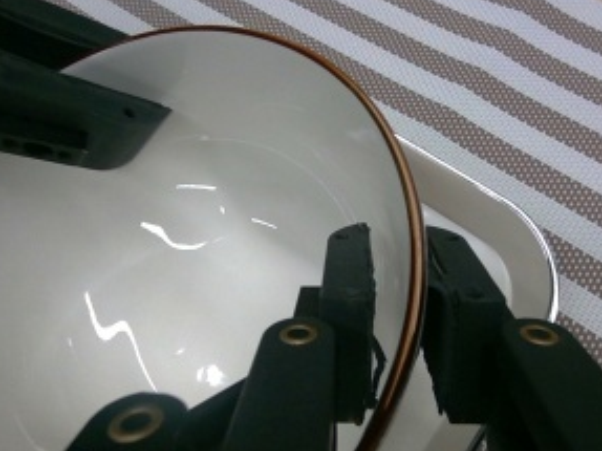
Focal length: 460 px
farther from lens, pixel (420, 313) or pixel (76, 118): pixel (76, 118)
pixel (517, 277) range from camera: 138 millimeters
pixel (321, 149) depth from viewpoint: 108 millimeters
closer one (pixel (359, 324), pixel (468, 51)): pixel (359, 324)
point-to-point distance pixel (76, 118)–pixel (321, 149): 50 millimeters
